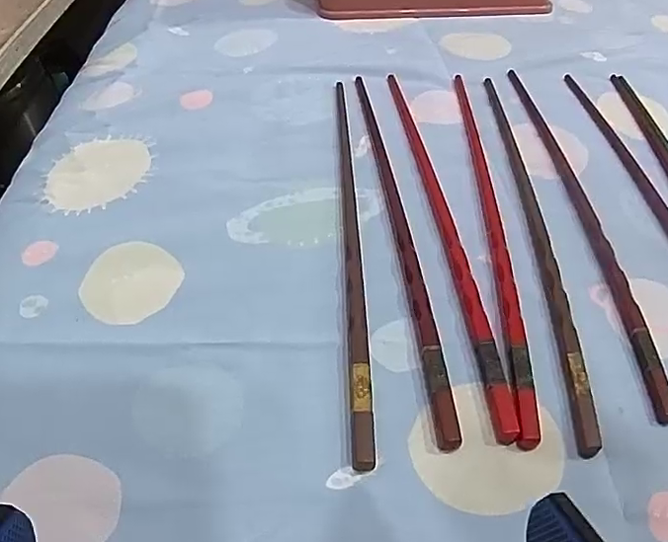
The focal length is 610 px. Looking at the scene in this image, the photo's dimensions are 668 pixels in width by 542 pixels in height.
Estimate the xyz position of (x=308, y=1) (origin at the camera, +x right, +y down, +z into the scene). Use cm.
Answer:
(-1.6, -21.8, 45.6)

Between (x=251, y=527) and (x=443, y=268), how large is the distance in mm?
132

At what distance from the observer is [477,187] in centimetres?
28.7

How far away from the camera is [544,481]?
0.187m

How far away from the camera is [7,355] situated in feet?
0.761

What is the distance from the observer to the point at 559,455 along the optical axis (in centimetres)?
19.3

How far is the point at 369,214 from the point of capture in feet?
0.911

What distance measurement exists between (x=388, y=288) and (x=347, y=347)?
3.4 cm

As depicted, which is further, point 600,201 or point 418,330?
point 600,201

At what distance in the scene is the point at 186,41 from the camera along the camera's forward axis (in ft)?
1.371

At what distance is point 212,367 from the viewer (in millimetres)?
225

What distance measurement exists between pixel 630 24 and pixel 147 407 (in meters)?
0.452

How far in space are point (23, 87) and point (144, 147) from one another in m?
0.320

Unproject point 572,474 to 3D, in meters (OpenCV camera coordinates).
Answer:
(0.083, 0.067, 0.187)

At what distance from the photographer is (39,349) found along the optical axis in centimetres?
23.3

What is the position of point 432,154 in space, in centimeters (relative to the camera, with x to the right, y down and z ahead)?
(5.1, -6.0, 30.6)

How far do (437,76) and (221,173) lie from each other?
15.0cm

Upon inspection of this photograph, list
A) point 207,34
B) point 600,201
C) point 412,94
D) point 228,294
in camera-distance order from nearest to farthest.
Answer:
point 228,294 < point 600,201 < point 412,94 < point 207,34

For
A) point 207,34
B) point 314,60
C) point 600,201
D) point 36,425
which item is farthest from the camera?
point 207,34

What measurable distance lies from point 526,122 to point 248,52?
19.2 cm

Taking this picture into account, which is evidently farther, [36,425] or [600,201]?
[600,201]

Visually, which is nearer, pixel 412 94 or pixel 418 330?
pixel 418 330

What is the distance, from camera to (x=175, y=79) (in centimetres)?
37.8
